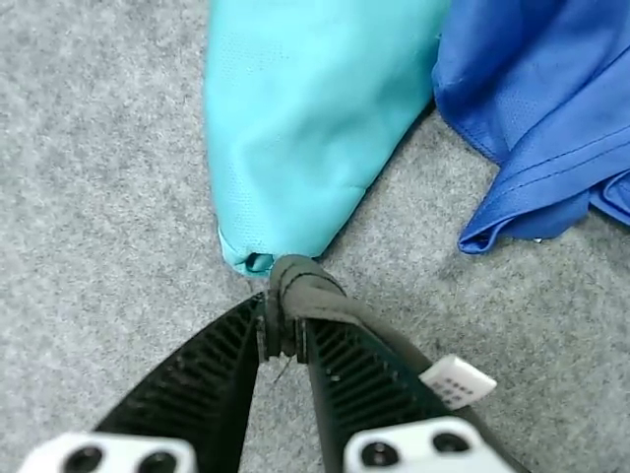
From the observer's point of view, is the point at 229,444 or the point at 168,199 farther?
the point at 168,199

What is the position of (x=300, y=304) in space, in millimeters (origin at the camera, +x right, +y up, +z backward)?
(0, -21, -125)

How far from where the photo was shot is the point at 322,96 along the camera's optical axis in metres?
0.158

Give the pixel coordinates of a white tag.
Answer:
(455, 378)

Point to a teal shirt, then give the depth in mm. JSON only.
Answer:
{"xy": [315, 118], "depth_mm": 160}

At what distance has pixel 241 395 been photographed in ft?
0.327

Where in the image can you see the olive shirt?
(296, 286)

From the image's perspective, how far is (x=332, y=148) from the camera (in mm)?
168

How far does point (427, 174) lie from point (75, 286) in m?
0.159

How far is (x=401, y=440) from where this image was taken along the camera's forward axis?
74 mm

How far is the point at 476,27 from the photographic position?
0.153m

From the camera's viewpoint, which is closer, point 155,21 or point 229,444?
point 229,444

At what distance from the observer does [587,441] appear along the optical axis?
183mm

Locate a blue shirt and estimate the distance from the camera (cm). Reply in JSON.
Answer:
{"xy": [532, 99], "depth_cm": 17.7}

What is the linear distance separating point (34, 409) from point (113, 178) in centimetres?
10.5

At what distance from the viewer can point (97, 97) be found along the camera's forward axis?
198mm

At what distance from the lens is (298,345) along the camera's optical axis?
12.3 centimetres

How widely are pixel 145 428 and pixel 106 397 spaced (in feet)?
0.430

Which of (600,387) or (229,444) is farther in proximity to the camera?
(600,387)

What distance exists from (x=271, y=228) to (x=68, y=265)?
0.314 feet

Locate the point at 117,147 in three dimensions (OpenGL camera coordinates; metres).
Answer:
(-0.080, 0.037, -0.196)
